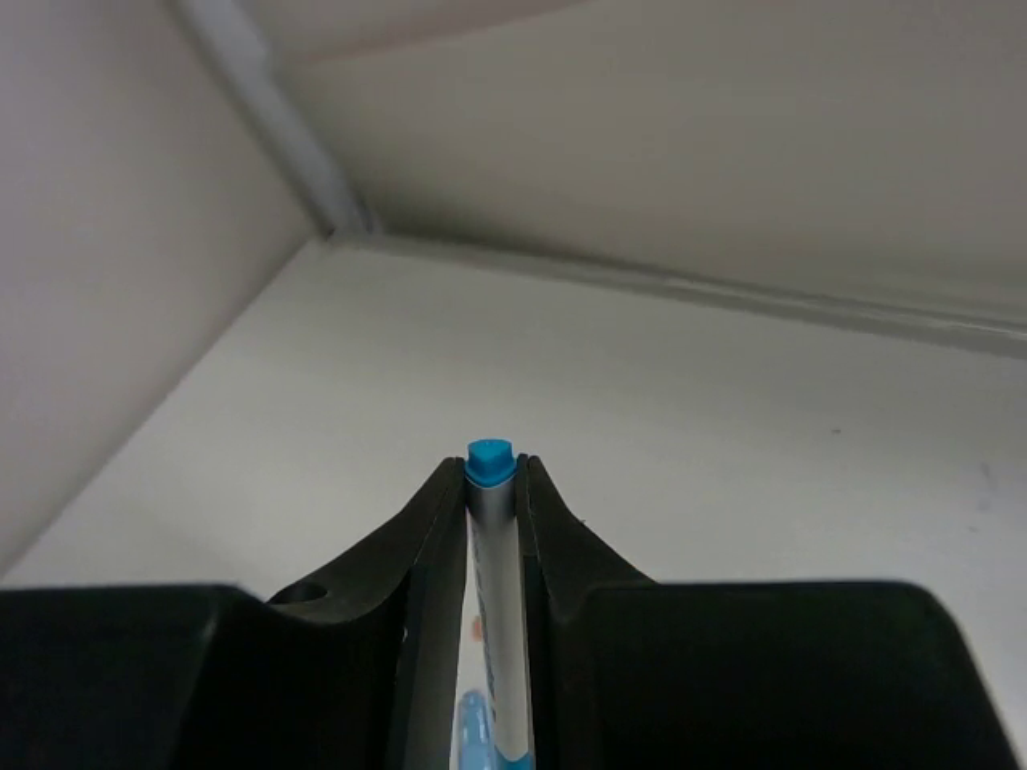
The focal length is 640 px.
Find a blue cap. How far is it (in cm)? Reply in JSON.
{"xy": [490, 466], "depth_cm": 13.5}
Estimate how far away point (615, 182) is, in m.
0.63
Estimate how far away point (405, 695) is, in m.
0.06
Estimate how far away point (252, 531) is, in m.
0.62
